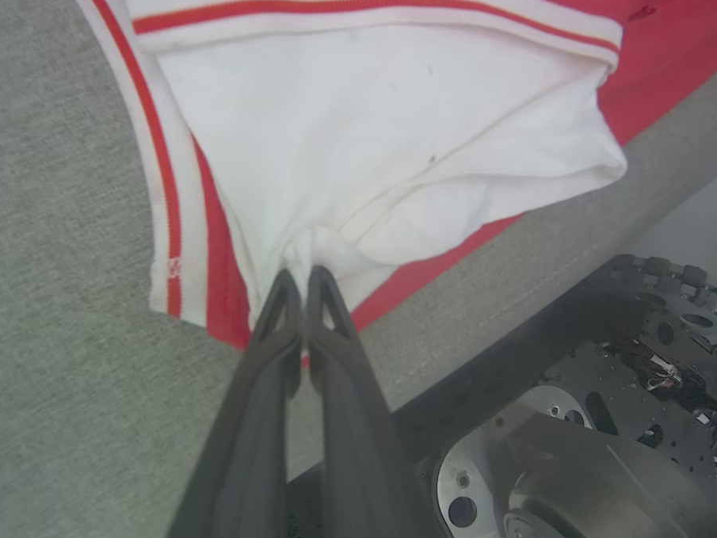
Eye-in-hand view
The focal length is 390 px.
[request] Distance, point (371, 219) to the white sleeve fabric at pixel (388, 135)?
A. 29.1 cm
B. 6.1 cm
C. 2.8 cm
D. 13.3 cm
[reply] C.
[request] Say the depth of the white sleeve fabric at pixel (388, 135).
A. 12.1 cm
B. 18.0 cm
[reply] A.
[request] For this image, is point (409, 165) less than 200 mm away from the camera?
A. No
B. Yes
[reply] B.
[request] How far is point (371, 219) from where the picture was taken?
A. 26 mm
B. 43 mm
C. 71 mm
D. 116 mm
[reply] D.
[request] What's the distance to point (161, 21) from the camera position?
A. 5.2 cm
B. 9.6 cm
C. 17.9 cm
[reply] B.
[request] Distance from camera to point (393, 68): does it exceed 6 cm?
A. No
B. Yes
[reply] B.
